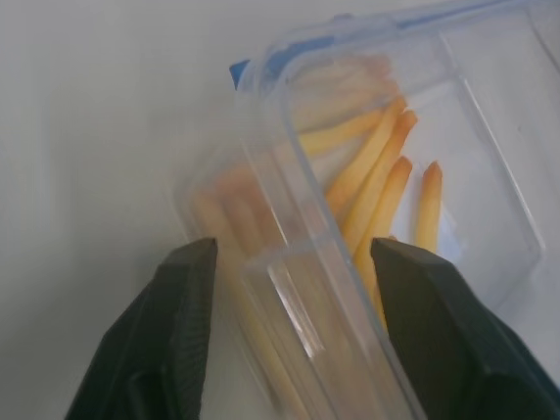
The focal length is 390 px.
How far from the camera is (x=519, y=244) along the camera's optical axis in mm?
198

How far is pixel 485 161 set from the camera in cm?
19.5

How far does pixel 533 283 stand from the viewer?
0.21 m

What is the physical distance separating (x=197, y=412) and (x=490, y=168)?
183 millimetres

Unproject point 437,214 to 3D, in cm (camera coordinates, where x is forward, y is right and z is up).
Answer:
(17.2, 7.0, -0.2)

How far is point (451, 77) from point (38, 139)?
19.9 cm

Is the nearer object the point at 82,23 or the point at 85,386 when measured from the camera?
the point at 85,386

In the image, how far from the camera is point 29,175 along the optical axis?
94 mm

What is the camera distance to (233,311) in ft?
0.37

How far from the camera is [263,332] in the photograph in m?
0.11

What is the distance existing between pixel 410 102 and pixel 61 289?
0.17 metres

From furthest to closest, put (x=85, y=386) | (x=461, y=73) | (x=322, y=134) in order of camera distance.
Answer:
1. (x=461, y=73)
2. (x=322, y=134)
3. (x=85, y=386)

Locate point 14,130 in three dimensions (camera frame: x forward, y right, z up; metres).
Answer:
(0.095, -0.067, 0.020)

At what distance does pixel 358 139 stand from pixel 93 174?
9.9 centimetres

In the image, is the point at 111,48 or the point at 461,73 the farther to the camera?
the point at 461,73

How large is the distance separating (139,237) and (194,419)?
0.165ft

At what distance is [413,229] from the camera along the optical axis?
165mm

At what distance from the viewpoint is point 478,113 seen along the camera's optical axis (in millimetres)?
203

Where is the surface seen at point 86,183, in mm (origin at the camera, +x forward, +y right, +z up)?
(100, -51, 7)

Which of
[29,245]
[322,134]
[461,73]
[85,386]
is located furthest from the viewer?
[461,73]

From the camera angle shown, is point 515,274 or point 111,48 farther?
point 515,274

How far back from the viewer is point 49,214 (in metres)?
0.09

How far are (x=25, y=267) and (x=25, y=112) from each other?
4.0 centimetres
